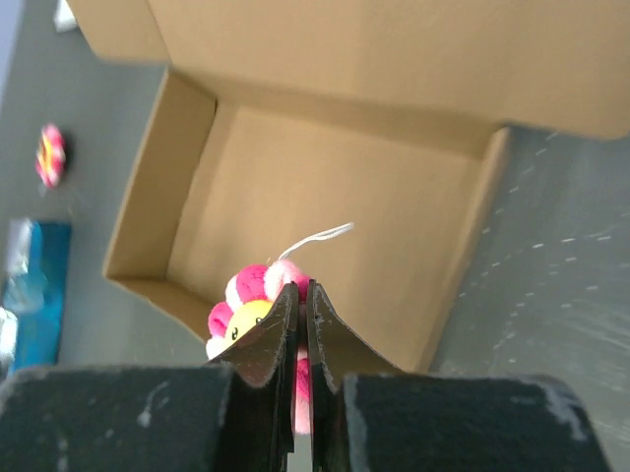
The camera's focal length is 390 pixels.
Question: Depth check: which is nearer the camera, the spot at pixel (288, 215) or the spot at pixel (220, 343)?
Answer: The spot at pixel (220, 343).

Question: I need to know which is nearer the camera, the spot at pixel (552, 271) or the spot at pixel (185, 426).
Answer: The spot at pixel (185, 426).

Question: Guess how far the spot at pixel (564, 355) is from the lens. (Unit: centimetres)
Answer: Around 22.3 cm.

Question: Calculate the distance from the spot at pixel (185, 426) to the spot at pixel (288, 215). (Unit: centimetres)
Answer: Around 28.6 cm.

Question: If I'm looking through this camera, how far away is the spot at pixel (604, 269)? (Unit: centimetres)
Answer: Around 21.8 cm.

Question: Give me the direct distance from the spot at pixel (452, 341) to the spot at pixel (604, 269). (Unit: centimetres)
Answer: Around 9.6 cm.

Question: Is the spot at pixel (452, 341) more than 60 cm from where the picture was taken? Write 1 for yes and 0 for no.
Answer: 0

